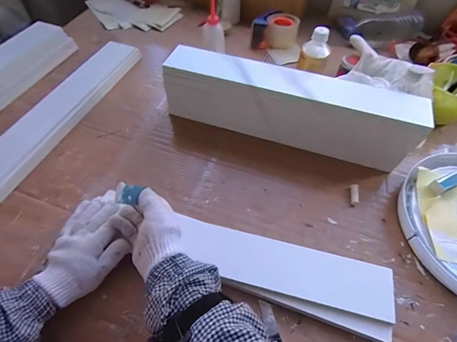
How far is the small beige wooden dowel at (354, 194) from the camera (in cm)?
56.1
